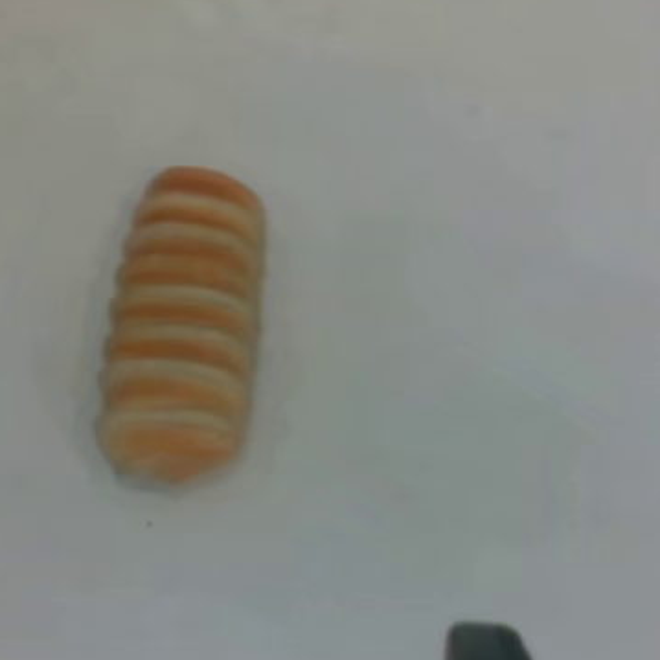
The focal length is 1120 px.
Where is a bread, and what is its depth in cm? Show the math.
Location: (182, 326)
Edge pixels: (164, 483), (204, 168)
Size in pixels = √((204 − 164)² + (483 − 168)²) = 318 px
True size ≈ 14.2 cm
Depth = focal length × true size ÷ size in pixels = 1120 × 14.2 ÷ 318 = 50.0 cm
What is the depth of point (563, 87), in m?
0.588
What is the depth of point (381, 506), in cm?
47.8
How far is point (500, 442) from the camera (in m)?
0.498
